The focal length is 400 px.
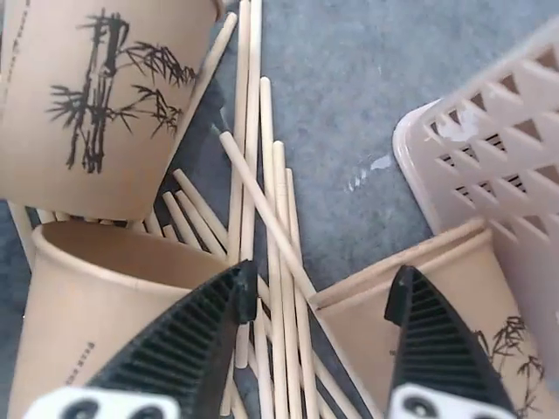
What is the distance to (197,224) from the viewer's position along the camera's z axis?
19.0 cm

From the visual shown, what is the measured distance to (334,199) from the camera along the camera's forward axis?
0.201 meters

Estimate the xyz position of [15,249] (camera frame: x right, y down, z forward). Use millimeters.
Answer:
(-117, 20, 180)

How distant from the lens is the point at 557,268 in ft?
0.464

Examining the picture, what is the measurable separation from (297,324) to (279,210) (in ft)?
0.184

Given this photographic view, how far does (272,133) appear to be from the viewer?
0.654 feet

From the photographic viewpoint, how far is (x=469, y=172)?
16.4 cm

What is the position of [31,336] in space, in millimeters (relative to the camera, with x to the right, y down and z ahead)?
(-76, 41, 124)

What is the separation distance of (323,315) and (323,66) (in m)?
0.124

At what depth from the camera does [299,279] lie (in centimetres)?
19.2

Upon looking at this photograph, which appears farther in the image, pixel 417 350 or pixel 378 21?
pixel 378 21

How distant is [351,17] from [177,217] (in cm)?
13.8

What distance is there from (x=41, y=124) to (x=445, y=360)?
0.132m

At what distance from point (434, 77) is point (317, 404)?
178 mm

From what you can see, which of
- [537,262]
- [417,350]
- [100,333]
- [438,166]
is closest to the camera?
[417,350]

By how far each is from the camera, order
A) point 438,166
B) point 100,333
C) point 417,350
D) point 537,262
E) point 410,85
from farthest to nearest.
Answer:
point 410,85 > point 438,166 > point 537,262 > point 100,333 > point 417,350

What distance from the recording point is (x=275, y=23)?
0.672 ft

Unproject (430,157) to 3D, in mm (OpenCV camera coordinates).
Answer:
(72, -22, 185)

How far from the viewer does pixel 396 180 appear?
0.206 meters

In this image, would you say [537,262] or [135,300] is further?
[537,262]

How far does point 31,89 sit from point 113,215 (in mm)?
48

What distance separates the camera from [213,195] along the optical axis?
19.3cm

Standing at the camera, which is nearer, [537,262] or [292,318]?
[537,262]
